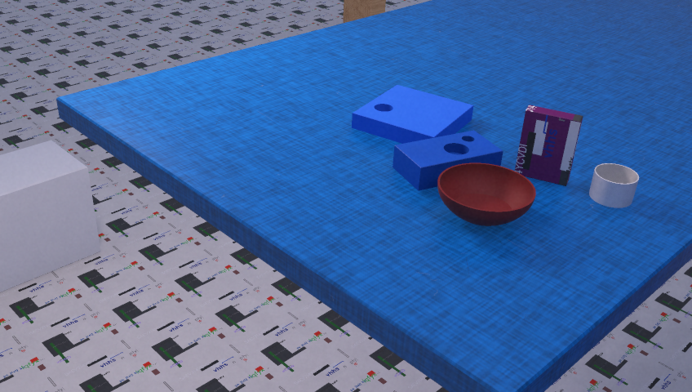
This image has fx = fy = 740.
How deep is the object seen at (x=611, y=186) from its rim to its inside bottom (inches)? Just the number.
0.9

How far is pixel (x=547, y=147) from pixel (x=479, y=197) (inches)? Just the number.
3.8

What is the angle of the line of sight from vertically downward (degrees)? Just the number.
59

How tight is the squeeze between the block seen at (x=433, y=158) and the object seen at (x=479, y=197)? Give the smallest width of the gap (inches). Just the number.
0.8

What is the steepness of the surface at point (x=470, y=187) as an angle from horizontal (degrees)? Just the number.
43

